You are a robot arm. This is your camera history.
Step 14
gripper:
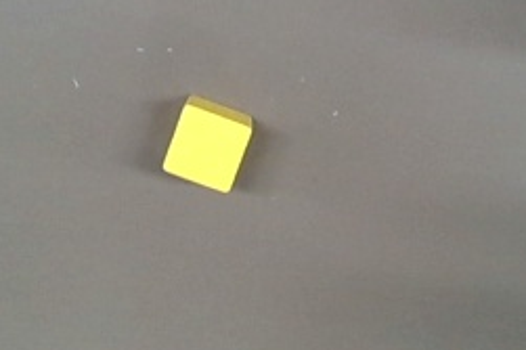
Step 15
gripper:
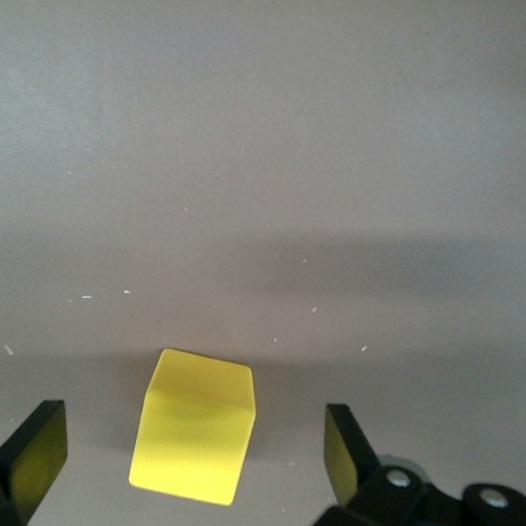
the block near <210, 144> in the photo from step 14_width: 2.0 inches.
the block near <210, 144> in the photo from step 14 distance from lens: 21.9 inches.
